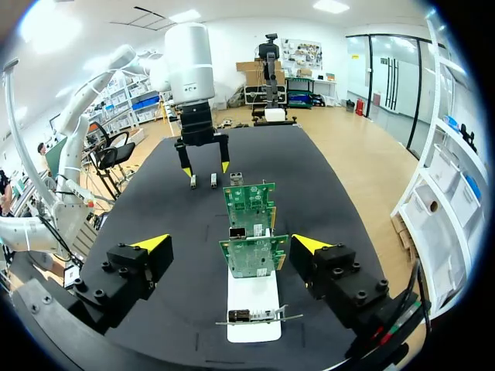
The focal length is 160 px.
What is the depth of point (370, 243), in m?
0.24
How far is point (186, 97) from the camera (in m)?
0.29
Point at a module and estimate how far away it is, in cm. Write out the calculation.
Pixel: (250, 209)
Edge pixels: (228, 213), (275, 209)
Apparent size = sqrt((275 - 228)^2 + (213 - 209)^2) = 47 px
Real size: about 6.7 cm
Distance from the camera = focal length * real size / apparent size = 160 * 6.7 / 47 = 22.8 cm
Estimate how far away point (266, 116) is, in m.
2.31
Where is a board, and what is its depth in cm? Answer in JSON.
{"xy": [255, 256], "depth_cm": 16.7}
